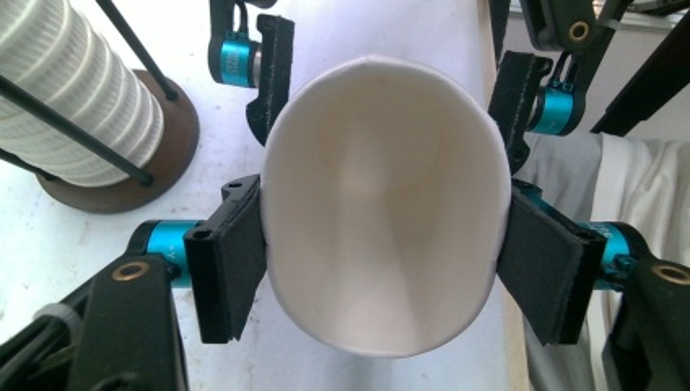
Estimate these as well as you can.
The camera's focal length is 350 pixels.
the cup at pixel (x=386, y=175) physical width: 0.06 meters.
